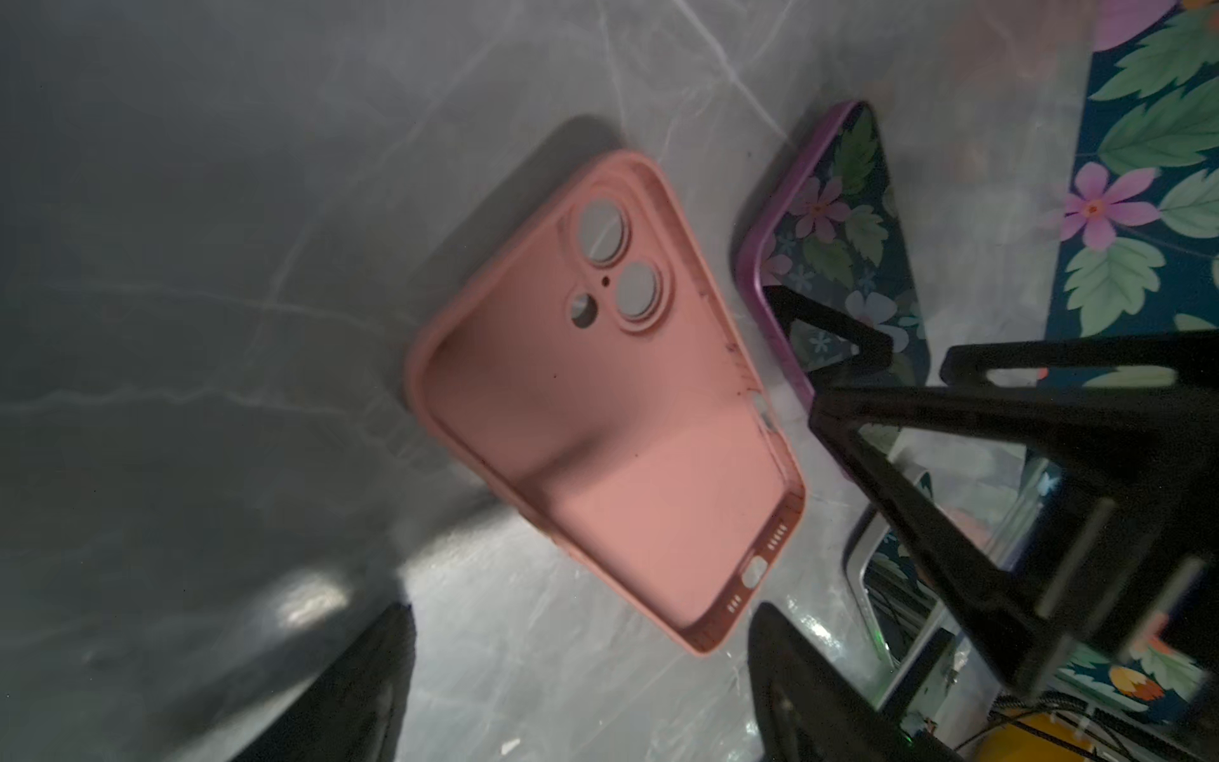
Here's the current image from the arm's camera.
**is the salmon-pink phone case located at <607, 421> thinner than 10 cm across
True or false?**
true

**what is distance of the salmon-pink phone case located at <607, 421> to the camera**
11.7 cm

